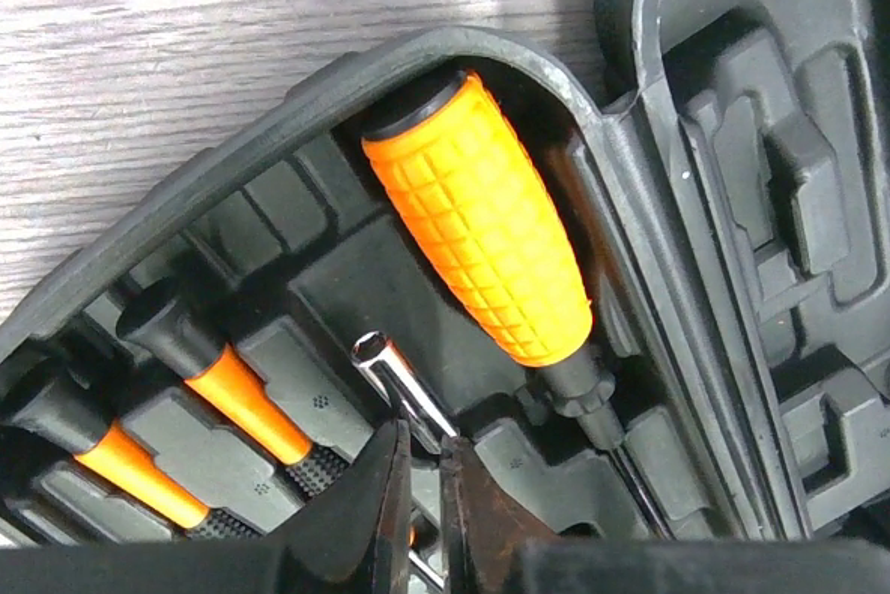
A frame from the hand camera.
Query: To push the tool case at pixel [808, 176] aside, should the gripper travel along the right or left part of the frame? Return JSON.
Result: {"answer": "right"}
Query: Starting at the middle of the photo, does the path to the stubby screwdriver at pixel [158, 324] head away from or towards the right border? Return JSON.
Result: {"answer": "away from"}
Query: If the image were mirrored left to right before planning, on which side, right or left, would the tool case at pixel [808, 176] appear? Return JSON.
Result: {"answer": "left"}
